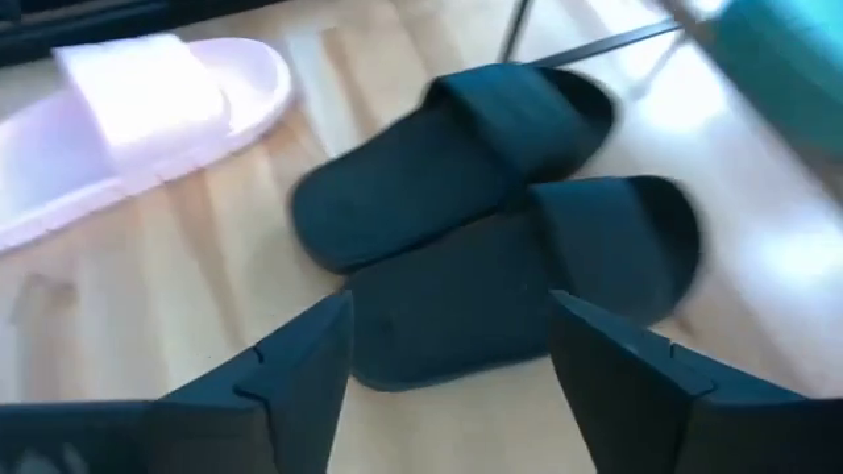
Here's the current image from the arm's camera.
State the gripper-frame displacement from the fingertips to the black slide at (507, 125). Use cm.
Answer:
right by 4.5, then up by 2.6, then forward by 18.5
Is the gripper more to the left than the pink slide at (165, 103) is? Write 1 for yes and 0 for no.
Answer:
0
In the picture from the camera on the wrist, what's the up/down difference between the pink slide at (165, 103) and the gripper's direction line in cm?
Answer:
up by 4.1
How far forward must the end effector still travel before its fingertips come level with the pink slide at (165, 103) in cm? Number only.
Answer:
18.1
